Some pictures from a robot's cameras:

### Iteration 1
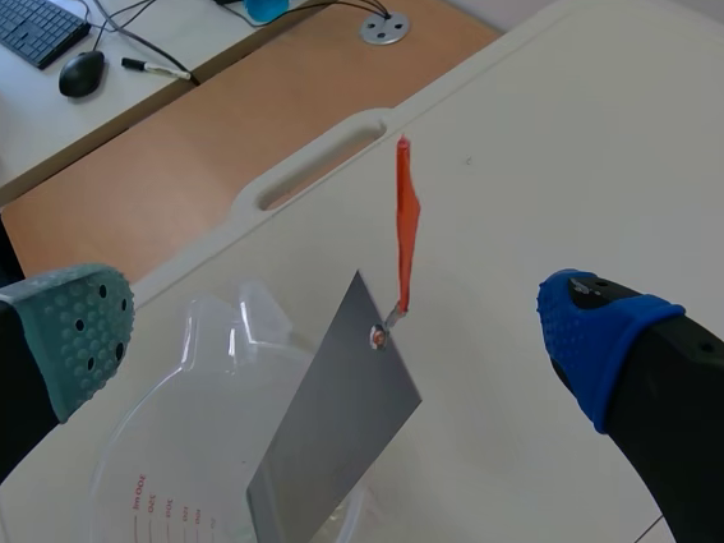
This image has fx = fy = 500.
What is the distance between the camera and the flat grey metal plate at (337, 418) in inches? 5.9 inches

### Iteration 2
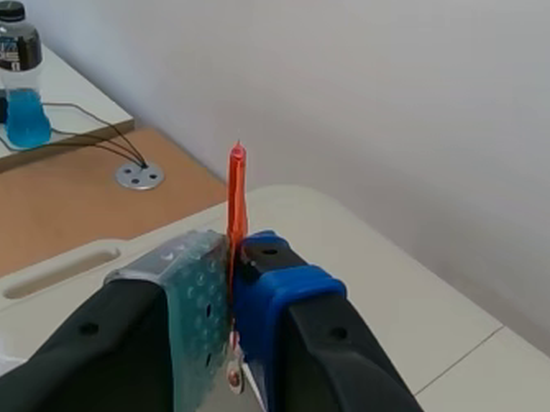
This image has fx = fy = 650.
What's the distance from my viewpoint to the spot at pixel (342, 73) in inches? 31.0 inches

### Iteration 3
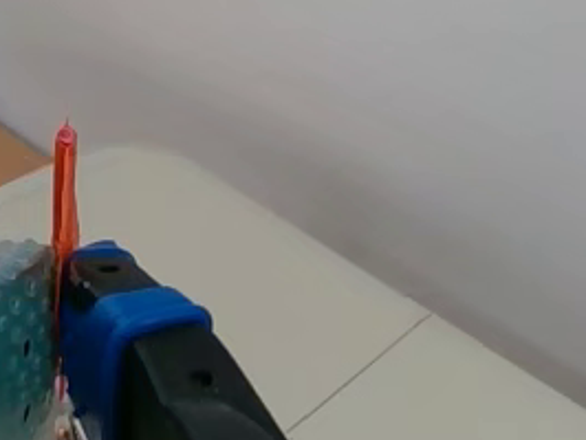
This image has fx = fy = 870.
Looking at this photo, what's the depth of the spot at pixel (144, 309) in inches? 4.0 inches
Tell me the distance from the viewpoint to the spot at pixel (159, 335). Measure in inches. 3.9 inches
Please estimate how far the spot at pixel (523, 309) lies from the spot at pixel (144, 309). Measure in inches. 24.9 inches
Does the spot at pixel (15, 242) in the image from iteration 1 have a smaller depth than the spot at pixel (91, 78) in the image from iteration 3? yes
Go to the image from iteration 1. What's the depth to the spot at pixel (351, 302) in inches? 5.8 inches
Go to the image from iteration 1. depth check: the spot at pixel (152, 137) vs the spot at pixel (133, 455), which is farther the spot at pixel (152, 137)
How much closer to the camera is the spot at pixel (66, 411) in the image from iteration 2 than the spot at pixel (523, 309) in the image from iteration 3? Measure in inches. 24.7 inches
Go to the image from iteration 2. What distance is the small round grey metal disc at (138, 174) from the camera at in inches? 41.4 inches
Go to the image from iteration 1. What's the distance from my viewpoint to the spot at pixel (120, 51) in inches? 32.5 inches
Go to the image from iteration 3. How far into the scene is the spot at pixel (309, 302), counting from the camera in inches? 21.9 inches
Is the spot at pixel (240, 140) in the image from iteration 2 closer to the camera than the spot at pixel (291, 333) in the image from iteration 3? no
